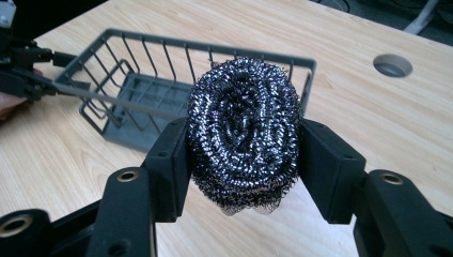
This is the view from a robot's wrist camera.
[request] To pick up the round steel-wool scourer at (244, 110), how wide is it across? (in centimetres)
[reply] Around 4.1 centimetres across.
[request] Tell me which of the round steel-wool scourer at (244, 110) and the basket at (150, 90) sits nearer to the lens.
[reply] the round steel-wool scourer
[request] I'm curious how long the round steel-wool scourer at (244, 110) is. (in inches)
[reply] Around 2.3 inches, longest side.
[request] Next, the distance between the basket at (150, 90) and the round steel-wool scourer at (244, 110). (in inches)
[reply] approx 9.1 inches
